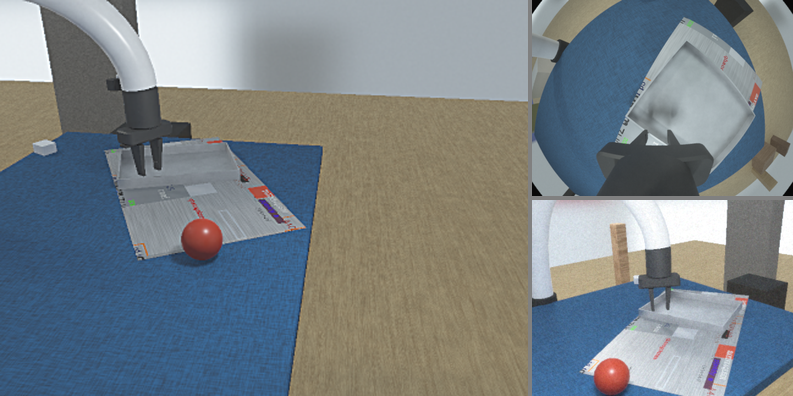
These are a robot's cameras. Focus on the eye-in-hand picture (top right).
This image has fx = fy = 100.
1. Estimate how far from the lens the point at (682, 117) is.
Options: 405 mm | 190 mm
190 mm
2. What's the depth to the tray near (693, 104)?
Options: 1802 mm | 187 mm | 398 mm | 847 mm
187 mm
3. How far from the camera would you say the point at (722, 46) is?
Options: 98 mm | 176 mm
176 mm
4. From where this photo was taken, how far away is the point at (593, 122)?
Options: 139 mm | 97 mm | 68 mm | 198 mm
198 mm
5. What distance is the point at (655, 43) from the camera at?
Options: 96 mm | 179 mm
179 mm
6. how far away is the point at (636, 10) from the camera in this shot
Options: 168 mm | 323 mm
168 mm
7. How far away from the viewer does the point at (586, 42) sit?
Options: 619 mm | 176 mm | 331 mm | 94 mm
176 mm
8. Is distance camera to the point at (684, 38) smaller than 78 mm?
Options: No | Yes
No
